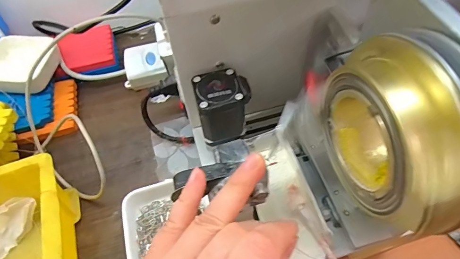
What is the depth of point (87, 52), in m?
0.444
